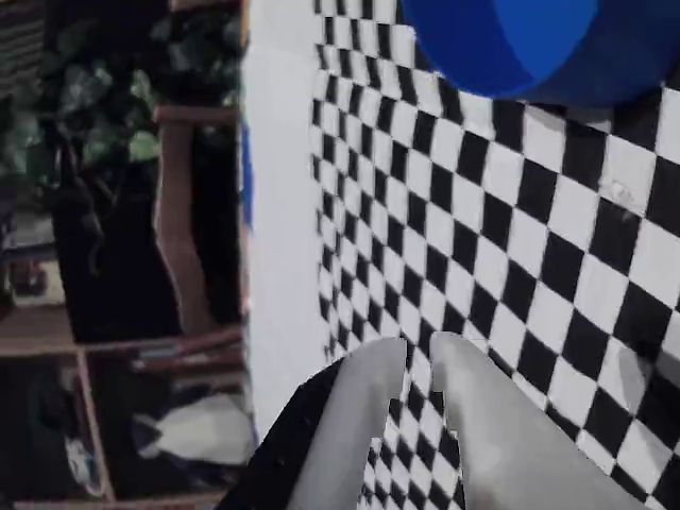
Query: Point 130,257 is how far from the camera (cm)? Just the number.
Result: 103.8
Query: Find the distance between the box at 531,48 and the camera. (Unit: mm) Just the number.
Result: 190
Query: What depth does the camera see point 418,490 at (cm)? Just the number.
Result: 31.5
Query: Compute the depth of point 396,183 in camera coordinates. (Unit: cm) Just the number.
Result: 29.7
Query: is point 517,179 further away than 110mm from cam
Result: Yes
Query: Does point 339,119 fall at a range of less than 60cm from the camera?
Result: Yes
